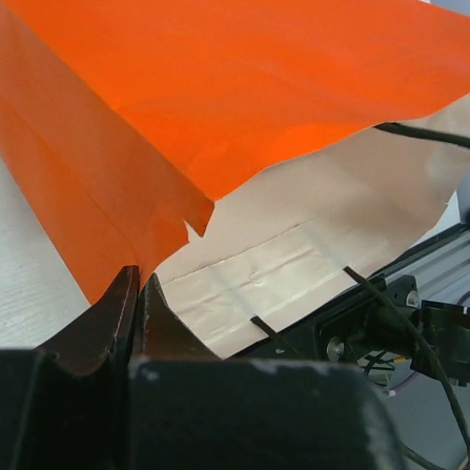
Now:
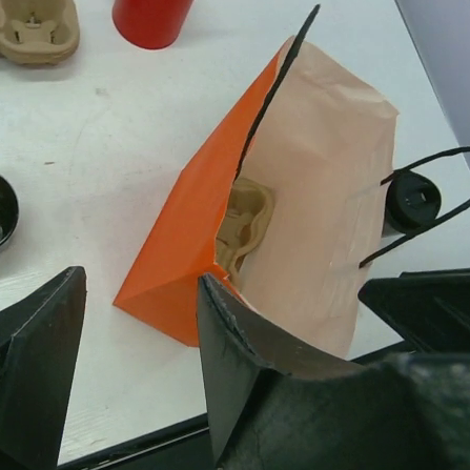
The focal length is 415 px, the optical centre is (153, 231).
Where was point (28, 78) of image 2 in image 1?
out of view
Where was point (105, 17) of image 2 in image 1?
out of view
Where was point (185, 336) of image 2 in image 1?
hidden
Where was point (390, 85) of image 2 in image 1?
out of view
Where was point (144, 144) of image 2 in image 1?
hidden
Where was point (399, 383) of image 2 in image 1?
on the gripper
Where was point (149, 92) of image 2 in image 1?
out of view
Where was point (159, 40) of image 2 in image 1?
out of view
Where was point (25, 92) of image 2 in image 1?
out of view
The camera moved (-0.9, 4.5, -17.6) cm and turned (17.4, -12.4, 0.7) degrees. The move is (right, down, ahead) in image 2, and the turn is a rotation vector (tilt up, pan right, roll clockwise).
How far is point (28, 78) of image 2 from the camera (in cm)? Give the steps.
In image 1: out of view, so can't triangulate
Depth ≈ 54.6 cm
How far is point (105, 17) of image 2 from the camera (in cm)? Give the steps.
In image 1: out of view, so can't triangulate
Depth ≈ 60.3 cm
